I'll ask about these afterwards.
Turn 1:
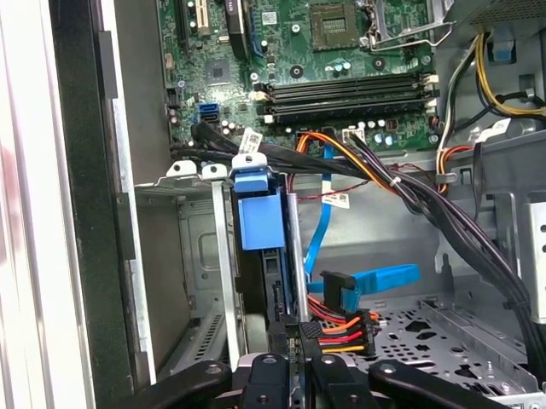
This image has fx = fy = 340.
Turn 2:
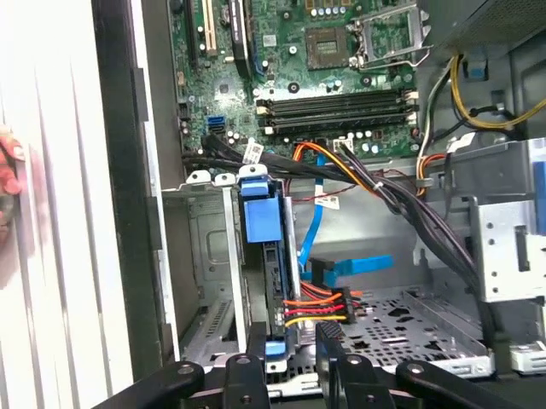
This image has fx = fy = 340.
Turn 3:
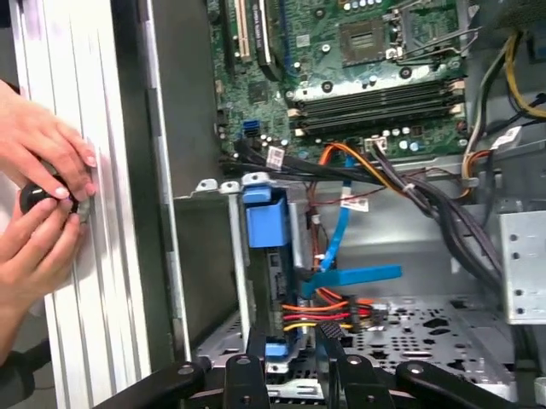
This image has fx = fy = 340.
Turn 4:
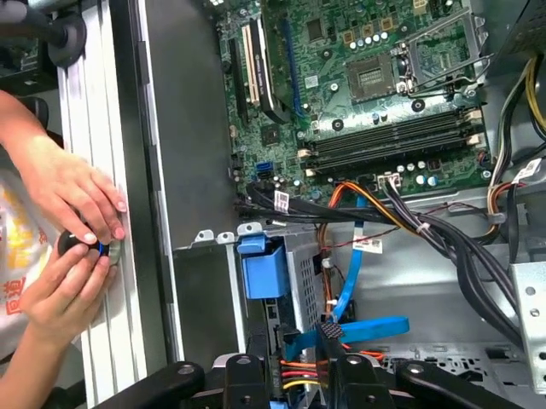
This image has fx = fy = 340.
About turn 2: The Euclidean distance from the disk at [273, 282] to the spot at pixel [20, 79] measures 37 cm.
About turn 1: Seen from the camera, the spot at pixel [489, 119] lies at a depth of 31 cm.
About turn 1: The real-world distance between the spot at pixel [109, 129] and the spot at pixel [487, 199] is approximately 31 cm.
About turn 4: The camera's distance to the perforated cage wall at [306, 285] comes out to 24 cm.
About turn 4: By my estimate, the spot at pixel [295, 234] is 24 cm from the camera.
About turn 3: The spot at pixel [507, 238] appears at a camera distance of 18 cm.
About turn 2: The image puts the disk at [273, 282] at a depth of 22 cm.
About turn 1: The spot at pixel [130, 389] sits 15 cm from the camera.
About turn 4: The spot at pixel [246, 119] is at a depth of 37 cm.
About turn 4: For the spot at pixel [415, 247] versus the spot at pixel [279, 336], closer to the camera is the spot at pixel [279, 336].
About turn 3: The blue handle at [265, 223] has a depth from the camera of 22 cm.
